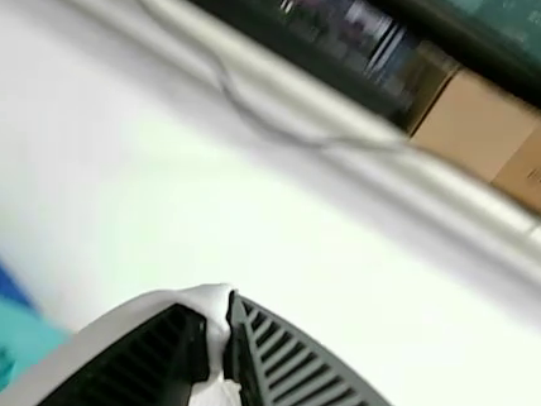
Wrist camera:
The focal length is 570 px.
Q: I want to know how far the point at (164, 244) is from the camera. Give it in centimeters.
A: About 38 centimetres.
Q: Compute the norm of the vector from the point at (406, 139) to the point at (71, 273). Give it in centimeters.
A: That's roughly 24 centimetres.
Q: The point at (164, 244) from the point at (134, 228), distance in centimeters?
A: Straight line: 2 centimetres.
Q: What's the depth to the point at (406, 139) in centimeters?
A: I'd say 32 centimetres.
